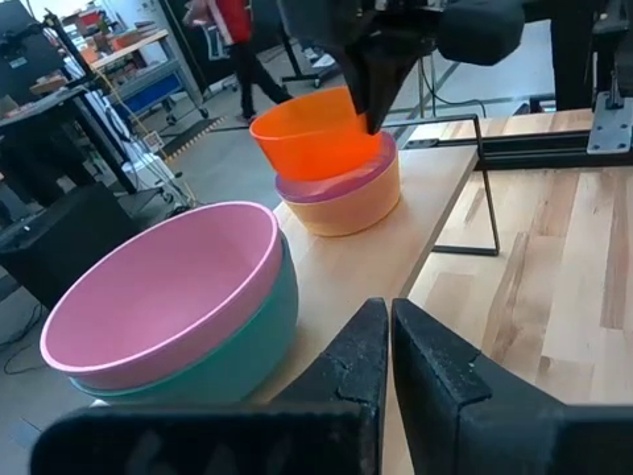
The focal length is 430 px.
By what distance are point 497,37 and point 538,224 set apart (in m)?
0.347

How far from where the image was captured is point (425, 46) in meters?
0.276

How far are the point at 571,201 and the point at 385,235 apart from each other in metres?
0.318

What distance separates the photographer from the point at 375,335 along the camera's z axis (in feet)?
0.266

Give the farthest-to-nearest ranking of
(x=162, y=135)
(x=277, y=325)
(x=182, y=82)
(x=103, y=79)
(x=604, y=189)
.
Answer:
(x=182, y=82), (x=162, y=135), (x=103, y=79), (x=604, y=189), (x=277, y=325)

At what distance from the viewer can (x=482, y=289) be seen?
1.546ft

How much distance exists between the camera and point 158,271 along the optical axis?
32.6 centimetres

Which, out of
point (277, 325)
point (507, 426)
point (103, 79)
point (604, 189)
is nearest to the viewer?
point (507, 426)

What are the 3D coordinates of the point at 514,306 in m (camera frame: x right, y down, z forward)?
(0.210, 0.073, 0.436)

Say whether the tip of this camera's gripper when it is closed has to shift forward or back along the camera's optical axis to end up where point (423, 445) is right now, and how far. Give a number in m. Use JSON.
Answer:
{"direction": "back", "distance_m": 0.035}

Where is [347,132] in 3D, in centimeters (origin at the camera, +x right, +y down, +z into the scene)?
(2.5, -8.2, 33.5)

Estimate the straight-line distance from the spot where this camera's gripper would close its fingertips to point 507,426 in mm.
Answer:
66

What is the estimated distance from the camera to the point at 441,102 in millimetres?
3014

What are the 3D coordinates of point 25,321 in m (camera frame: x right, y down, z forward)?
(-1.767, 0.512, 2.720)

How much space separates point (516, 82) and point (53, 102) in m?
3.040

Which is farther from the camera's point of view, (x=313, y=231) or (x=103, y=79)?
(x=103, y=79)

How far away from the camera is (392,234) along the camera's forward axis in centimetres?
36.3

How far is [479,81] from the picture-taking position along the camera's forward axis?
3097 mm

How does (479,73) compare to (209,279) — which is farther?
(479,73)

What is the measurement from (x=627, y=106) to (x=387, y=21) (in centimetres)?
53.6

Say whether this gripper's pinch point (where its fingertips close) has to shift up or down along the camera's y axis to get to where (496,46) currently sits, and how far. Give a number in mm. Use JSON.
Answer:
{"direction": "up", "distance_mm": 129}

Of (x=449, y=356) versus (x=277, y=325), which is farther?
(x=277, y=325)

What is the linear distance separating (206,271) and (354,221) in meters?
0.130

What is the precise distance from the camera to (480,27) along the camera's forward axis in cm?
23.4

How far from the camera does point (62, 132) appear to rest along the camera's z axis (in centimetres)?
313.6

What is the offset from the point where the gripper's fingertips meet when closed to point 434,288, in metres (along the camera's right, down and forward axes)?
(0.123, 0.041, 0.393)

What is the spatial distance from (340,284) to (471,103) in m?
2.826
